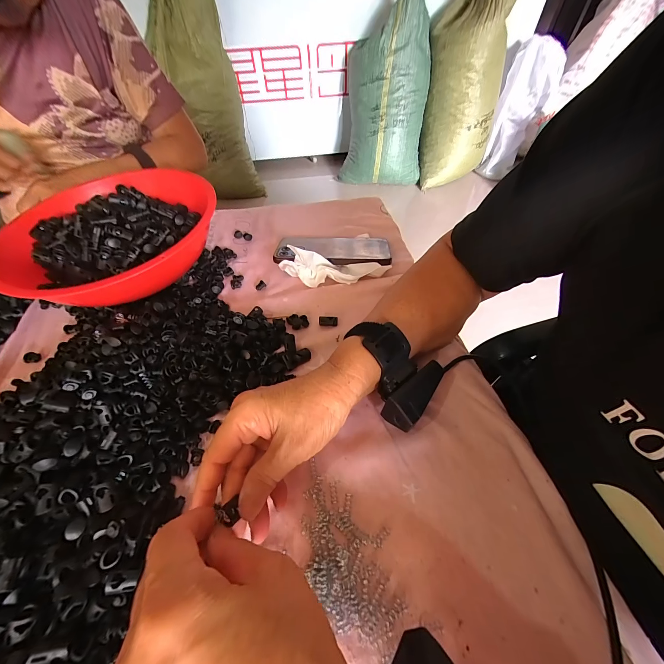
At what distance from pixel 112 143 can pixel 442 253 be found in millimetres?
637

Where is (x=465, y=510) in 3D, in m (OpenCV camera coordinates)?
(0.108, 0.144, 0.227)

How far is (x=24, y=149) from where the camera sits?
0.426 m

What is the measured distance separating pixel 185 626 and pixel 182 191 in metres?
0.457

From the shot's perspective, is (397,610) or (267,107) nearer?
(397,610)

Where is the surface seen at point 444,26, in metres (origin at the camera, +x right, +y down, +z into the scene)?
(0.501, -1.357, 1.253)

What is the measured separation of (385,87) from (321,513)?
1.668m

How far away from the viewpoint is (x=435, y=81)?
1315 millimetres

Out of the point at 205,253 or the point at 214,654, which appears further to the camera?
the point at 205,253

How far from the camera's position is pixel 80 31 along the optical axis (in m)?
0.447

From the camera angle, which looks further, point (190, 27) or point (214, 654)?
point (190, 27)

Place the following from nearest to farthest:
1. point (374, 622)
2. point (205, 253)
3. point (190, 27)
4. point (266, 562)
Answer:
point (266, 562)
point (374, 622)
point (205, 253)
point (190, 27)

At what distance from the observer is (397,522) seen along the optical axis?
224mm

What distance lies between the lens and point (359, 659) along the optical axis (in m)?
0.181

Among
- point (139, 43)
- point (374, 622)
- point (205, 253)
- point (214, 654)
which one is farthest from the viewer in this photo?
point (139, 43)

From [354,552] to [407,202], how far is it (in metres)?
1.664

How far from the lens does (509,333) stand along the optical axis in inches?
13.60

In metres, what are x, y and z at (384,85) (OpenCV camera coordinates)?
(0.240, -1.123, 1.284)

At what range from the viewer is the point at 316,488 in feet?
0.765

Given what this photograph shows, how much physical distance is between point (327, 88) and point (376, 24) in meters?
0.376

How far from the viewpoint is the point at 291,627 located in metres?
0.113

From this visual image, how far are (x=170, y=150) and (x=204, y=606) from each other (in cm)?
76.4

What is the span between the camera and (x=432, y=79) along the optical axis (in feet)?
4.347
